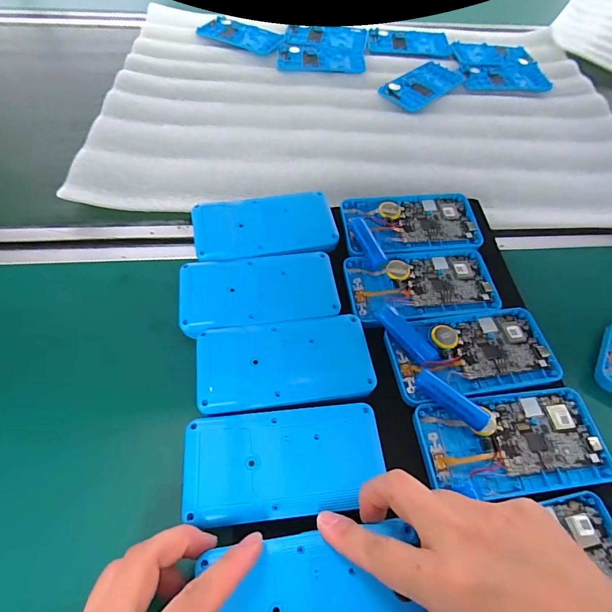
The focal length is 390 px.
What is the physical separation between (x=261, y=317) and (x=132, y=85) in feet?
1.185

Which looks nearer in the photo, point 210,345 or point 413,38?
point 210,345

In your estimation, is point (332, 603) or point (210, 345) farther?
point (210, 345)

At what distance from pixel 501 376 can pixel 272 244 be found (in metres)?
0.203

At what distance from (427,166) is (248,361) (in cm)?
30.4

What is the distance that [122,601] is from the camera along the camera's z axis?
17.1 cm

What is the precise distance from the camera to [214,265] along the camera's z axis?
30.8 centimetres

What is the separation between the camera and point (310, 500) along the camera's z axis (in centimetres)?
22.7

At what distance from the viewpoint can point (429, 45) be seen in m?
0.558

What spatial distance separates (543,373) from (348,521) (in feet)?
0.600

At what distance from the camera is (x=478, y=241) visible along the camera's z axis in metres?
0.344

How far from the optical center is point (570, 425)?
0.266 m

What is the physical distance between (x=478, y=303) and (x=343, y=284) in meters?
0.111

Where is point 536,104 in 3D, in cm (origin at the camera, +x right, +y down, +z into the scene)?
(29.3, -25.6, 49.1)

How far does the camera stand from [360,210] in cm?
36.0

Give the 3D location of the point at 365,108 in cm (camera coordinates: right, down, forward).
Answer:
(7.3, -24.0, 47.2)

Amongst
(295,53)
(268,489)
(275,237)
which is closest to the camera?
(268,489)

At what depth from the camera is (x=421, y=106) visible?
1.560ft

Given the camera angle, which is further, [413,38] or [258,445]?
[413,38]

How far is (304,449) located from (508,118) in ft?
1.525

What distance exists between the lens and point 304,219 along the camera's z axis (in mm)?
338

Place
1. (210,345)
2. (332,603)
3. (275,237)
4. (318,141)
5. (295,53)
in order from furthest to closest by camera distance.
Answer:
(295,53) > (318,141) > (275,237) > (210,345) > (332,603)

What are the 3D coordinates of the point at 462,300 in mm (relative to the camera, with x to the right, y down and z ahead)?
(127, -4, 316)
